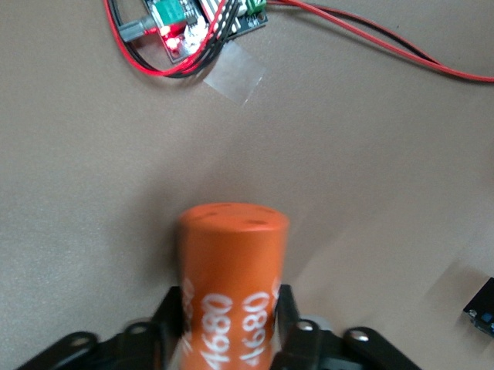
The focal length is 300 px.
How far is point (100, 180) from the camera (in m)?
0.140
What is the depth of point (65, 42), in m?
0.127
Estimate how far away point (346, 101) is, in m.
0.161
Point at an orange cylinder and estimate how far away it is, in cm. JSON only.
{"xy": [232, 243], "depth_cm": 11.7}
